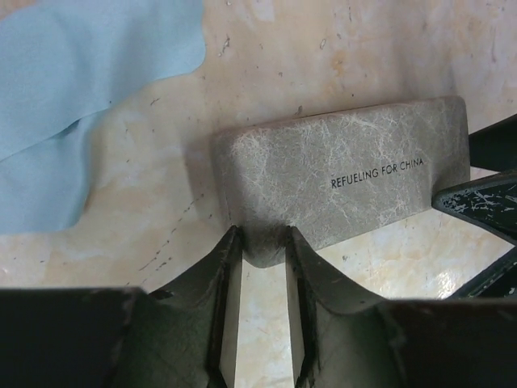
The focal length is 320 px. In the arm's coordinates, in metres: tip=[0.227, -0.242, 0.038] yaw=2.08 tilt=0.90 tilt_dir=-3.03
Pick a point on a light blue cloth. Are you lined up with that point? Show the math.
Light blue cloth: at (76, 56)
Where the gripper would land if lowered straight down: (264, 235)
Error right in the image ≈ -0.075 m
Error up in the image ≈ 0.073 m
Image right, in the arm's axes = (cos(yaw), sin(yaw)) = (cos(2.08), sin(2.08)) = (-0.487, 0.873)
Image up, in the arm's axes = (-sin(yaw), cos(yaw)) = (-0.873, -0.487)
Move = error right * image right + error up * image up = -0.075 * (-0.487, 0.873) + 0.073 * (-0.873, -0.487) = (-0.027, -0.101) m
New position = tip + move = (0.227, -0.242) + (-0.027, -0.101) = (0.200, -0.343) m
Length of the move = sqrt((-0.027)^2 + (-0.101)^2) = 0.105 m
Lined up (within 0.02 m)? 0.105 >= 0.02, so no
